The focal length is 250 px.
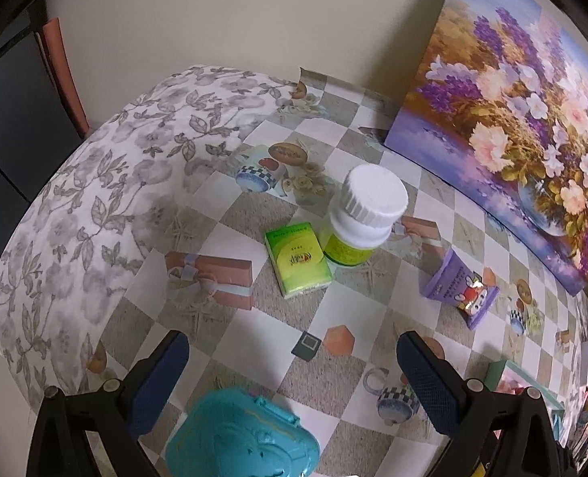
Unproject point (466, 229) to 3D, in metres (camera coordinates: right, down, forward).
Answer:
(0.250, -0.020, 0.297)

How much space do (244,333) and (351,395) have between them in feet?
0.379

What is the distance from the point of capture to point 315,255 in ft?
0.746

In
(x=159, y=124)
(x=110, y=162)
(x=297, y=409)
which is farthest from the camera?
(x=159, y=124)

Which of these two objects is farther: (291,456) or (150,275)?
(150,275)

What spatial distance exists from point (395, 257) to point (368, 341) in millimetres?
100

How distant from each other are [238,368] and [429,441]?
0.727ft

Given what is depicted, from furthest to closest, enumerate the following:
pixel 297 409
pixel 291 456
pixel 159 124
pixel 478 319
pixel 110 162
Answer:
pixel 159 124 > pixel 110 162 > pixel 478 319 > pixel 297 409 > pixel 291 456

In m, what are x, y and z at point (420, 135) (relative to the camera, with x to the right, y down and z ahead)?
(0.188, -0.157, 0.312)

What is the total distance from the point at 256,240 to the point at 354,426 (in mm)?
211

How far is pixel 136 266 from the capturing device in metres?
0.223

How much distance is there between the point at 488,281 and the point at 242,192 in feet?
1.142

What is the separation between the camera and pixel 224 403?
4.37 inches

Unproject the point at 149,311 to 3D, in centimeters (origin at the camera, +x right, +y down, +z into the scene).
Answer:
(-14.2, 6.8, 20.5)

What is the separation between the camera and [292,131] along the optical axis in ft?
1.119

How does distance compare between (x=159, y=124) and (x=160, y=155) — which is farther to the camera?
(x=159, y=124)

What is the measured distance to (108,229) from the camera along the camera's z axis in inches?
9.39

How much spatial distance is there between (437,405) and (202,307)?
20.5 cm

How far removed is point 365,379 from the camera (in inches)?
7.76

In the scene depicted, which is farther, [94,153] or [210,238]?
[94,153]

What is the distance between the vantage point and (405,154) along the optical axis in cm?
34.1

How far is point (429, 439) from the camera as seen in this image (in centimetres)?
16.7

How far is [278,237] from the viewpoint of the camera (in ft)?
0.759
